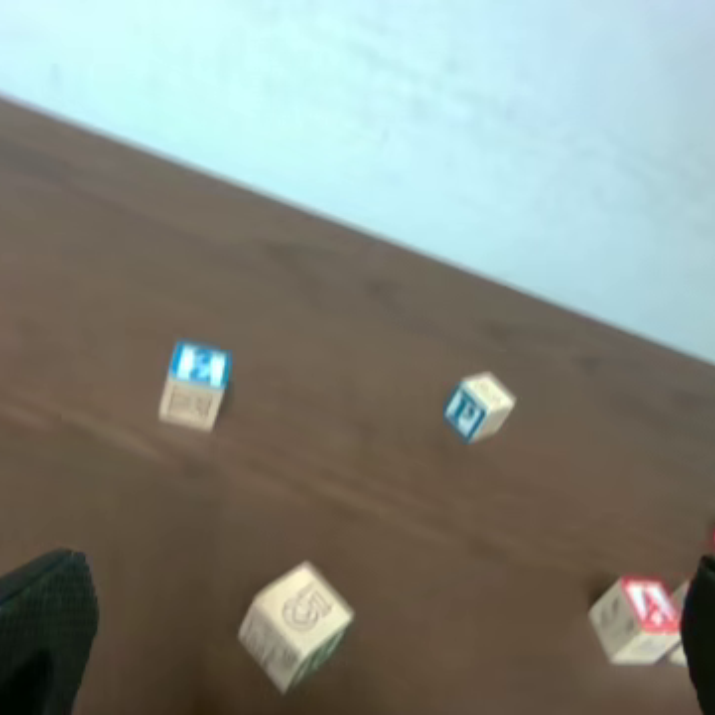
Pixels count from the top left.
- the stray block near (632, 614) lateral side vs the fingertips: right
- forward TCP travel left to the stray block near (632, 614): 16 cm
